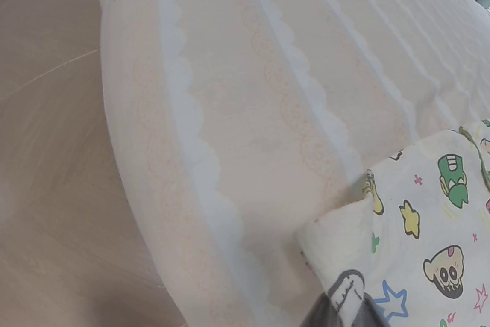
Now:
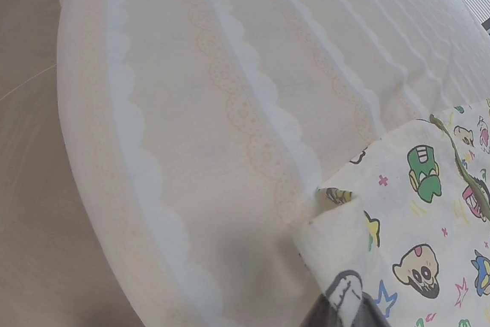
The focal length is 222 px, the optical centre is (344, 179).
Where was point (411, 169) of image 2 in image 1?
[441, 175]
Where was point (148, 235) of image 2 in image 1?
[201, 220]
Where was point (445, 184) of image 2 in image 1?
[471, 193]
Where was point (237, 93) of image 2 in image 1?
[290, 95]
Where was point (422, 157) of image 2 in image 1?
[451, 165]
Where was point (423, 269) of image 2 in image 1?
[451, 269]
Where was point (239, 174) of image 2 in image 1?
[292, 170]
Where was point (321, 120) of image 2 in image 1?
[364, 126]
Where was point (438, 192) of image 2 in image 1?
[466, 200]
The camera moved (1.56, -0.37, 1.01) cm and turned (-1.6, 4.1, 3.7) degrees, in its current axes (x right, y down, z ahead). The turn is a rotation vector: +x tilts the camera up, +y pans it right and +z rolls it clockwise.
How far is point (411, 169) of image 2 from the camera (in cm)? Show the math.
In image 1: (441, 175)
Lens distortion: too large to triangulate
Estimated depth: about 16.9 cm
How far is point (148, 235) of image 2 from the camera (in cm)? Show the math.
In image 1: (201, 220)
Lens distortion: too large to triangulate
Estimated depth: about 7.7 cm
